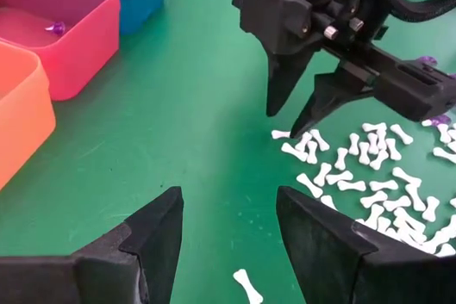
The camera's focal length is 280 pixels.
Input: how much further does the gripper need to advance to be level with the single bone near 246,288
Output: 5.5 cm
Input: The single bone near 246,288 is the target. How far do I shift sideways and vertically to align?
Output: right: 2.0 cm, down: 10.2 cm
